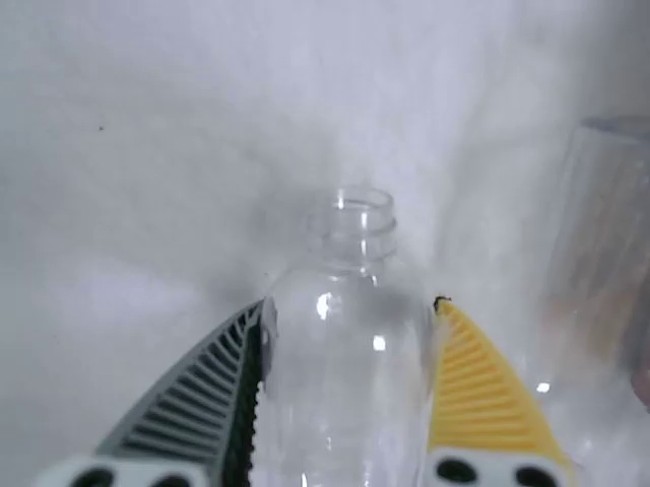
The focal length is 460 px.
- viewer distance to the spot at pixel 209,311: 135mm
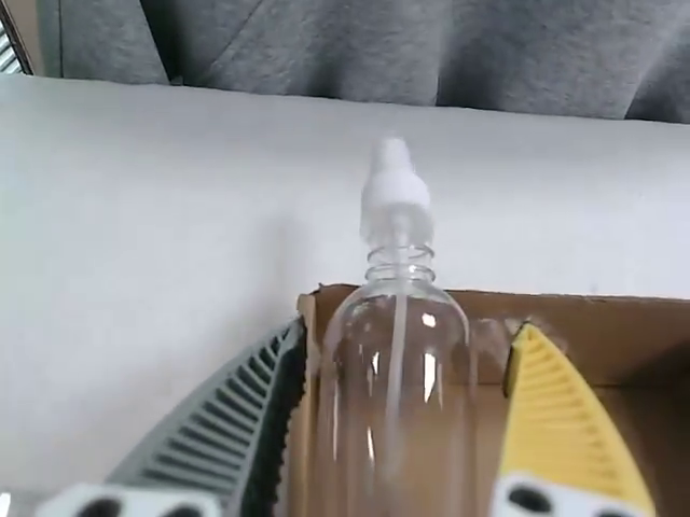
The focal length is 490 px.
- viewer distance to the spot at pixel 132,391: 184mm
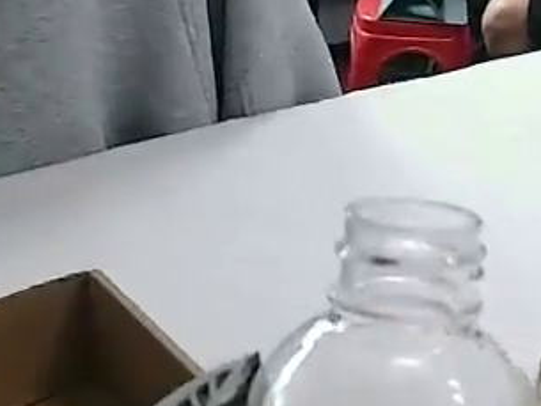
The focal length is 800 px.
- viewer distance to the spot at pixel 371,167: 501mm
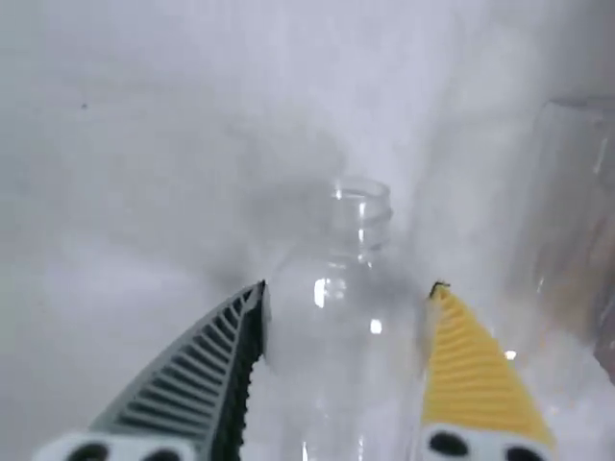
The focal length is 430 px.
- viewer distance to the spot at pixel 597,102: 110mm
